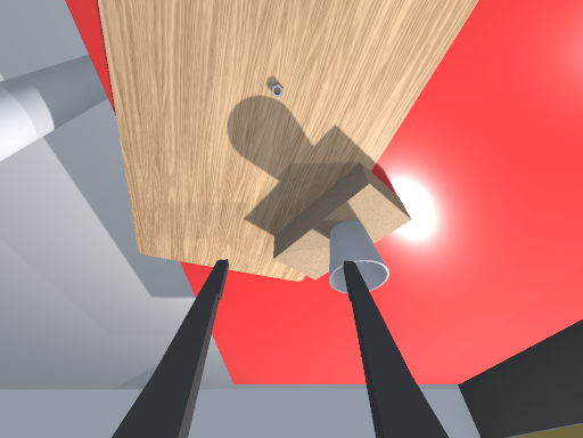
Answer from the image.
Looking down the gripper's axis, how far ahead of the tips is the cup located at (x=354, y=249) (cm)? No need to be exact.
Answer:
Around 12 centimetres to go.
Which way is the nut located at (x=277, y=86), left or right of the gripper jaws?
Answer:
From what I can see, left.
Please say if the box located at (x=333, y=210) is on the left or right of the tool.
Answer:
Confirmed: right.
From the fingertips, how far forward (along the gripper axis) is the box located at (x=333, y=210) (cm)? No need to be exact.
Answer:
19 centimetres.
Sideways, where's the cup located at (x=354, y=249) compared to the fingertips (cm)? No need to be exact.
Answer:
Close to 8 centimetres right.
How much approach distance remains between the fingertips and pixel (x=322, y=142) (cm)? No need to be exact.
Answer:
It's 24 centimetres.
